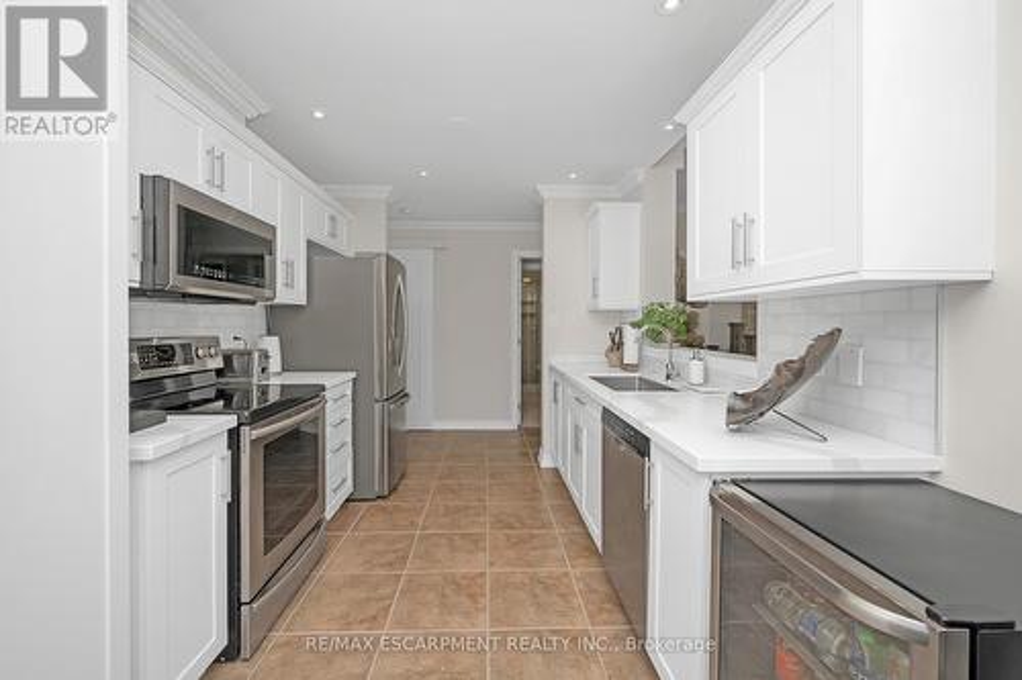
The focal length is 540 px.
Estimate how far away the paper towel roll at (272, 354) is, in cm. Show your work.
Edge pixels: (268, 335), (271, 375)
Physical span ~ 26.3 cm
Apparent span = sqrt((271 - 268)**2 + (375 - 335)**2) = 40 px
Distance from the camera = focal length * physical span / apparent span = 540 * 26.3 / 40 = 355.1 cm
